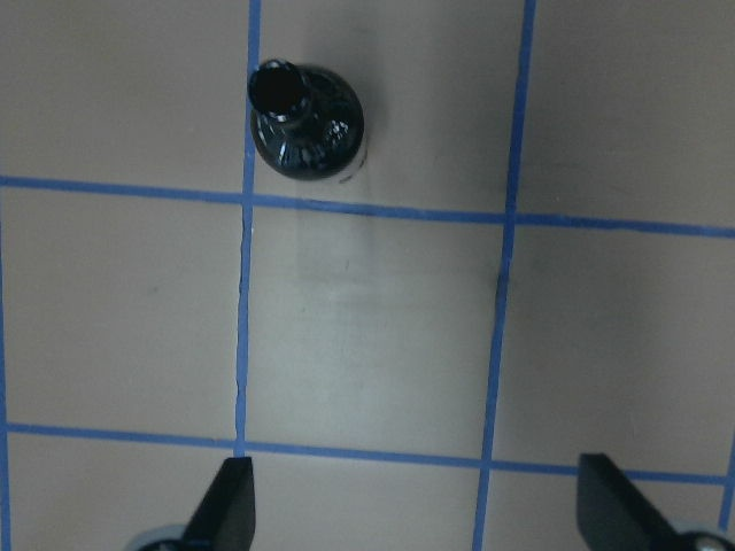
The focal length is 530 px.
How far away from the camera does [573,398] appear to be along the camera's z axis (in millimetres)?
509

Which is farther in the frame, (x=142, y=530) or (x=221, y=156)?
(x=142, y=530)

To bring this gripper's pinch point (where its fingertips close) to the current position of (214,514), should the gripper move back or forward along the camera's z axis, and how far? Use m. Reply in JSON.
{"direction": "back", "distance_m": 0.045}

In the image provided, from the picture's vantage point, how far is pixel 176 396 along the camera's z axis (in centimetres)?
51.6

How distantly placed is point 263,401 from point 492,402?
221 mm

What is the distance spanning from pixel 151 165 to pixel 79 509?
353 mm

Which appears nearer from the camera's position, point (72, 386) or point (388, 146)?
point (388, 146)

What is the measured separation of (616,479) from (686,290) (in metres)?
0.433

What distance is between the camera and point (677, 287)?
1.614ft

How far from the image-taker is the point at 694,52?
463mm

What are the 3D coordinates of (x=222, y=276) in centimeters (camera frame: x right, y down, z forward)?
(-14.1, 0.1, 50.0)

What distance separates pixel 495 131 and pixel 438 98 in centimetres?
5.9

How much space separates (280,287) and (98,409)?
0.219 meters

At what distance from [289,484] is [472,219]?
31.4 centimetres

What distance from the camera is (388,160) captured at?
482 millimetres

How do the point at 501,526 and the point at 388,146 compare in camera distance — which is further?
the point at 501,526

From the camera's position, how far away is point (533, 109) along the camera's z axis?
1.552ft

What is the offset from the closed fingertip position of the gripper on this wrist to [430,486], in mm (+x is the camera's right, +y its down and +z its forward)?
(45, 150, 363)

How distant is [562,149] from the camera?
0.477 metres

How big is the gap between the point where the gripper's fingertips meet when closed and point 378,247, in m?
0.343

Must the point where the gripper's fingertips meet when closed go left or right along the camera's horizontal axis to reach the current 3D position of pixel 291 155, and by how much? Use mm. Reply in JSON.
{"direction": "left", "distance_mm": 60}

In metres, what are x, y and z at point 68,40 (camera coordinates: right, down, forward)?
(-0.272, -0.209, 0.472)

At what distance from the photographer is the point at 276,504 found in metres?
0.530

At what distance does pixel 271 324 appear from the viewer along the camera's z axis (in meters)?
0.505

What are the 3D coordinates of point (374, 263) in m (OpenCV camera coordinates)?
(0.002, -0.010, 0.495)
